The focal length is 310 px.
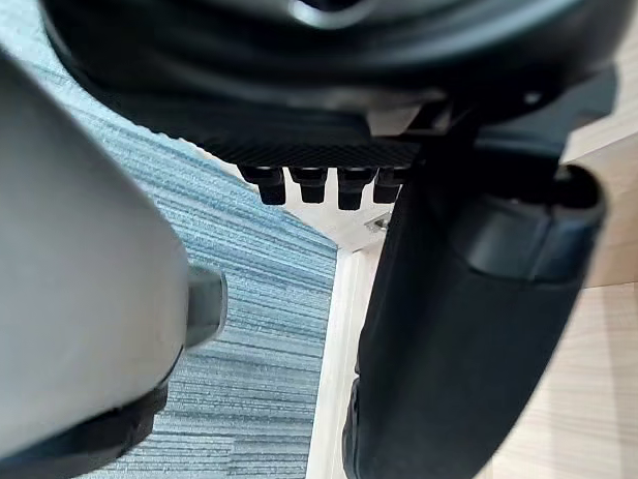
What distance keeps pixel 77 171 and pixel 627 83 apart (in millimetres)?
310

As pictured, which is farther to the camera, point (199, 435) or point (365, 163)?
point (199, 435)

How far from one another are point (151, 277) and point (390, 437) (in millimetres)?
77

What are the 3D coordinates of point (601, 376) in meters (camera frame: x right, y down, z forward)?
(0.435, 0.210, 0.448)

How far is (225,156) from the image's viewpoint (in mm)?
80

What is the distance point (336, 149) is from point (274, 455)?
524mm

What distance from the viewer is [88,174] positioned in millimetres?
70

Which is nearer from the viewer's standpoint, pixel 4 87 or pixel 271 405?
pixel 4 87

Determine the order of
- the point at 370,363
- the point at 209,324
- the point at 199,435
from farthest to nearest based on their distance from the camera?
the point at 199,435, the point at 209,324, the point at 370,363

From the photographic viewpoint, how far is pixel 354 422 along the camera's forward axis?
0.247 ft

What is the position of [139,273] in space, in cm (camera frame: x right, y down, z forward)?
(-4.9, 0.9, 8.7)

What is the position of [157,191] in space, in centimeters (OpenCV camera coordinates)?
(-24.0, -7.0, 48.5)

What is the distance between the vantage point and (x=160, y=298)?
101 millimetres

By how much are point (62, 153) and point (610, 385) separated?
658 millimetres

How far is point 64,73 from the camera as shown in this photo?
18.47 inches

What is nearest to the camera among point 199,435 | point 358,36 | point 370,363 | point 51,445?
point 358,36

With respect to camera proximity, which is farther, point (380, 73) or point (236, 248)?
point (236, 248)

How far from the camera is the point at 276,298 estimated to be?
0.52m

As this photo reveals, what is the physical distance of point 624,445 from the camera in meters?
0.40

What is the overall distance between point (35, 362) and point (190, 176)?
492 millimetres

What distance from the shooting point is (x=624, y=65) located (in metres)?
0.20

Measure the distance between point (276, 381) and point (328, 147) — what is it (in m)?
0.49

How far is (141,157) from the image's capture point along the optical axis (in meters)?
0.49
